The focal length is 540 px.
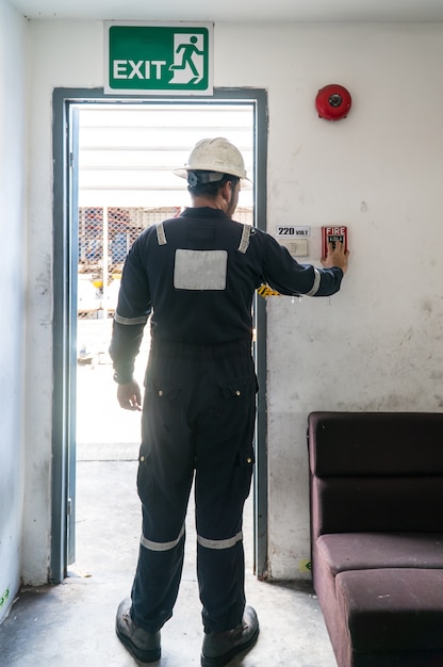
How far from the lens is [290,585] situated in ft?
8.17

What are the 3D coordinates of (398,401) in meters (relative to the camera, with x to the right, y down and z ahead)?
(0.82, 0.31, 2.52)

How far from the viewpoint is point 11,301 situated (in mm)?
2309

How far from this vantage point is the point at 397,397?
99.2 inches

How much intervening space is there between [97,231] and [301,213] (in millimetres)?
6546

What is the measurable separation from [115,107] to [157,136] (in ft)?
5.89

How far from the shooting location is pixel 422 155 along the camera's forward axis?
2467 millimetres

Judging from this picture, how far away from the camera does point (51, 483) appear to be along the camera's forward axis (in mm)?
2510

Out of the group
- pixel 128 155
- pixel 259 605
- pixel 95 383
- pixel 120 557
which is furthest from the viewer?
pixel 95 383

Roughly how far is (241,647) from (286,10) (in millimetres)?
2586

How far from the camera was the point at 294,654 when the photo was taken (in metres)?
2.01

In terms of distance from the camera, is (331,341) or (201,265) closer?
(201,265)

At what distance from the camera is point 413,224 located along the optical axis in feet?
8.13

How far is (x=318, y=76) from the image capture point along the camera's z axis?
2455mm

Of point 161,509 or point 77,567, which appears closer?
point 161,509

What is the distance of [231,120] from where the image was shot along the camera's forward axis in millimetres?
3816

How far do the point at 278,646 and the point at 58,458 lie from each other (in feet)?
4.04

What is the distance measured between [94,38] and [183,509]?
208cm

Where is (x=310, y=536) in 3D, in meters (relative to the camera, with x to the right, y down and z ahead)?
(0.41, 0.93, 2.50)

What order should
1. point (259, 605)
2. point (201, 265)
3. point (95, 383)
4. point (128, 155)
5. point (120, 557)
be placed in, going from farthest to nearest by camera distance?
point (95, 383), point (128, 155), point (120, 557), point (259, 605), point (201, 265)

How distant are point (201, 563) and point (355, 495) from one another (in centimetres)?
68

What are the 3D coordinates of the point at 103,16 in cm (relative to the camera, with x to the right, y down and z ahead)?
(-52, -141, 241)

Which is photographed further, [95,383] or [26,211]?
[95,383]
